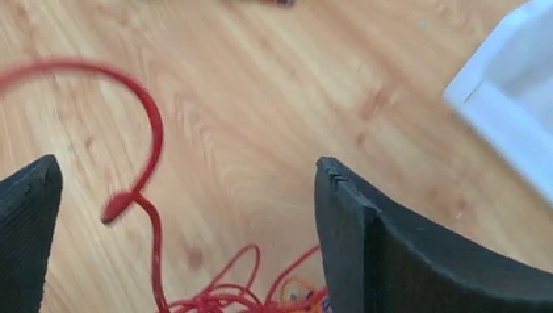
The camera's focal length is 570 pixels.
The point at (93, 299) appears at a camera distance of 0.38 meters.
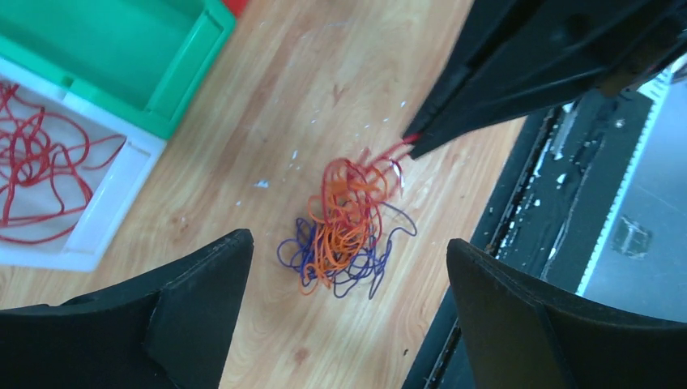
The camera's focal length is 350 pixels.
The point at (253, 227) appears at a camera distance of 0.33 meters.
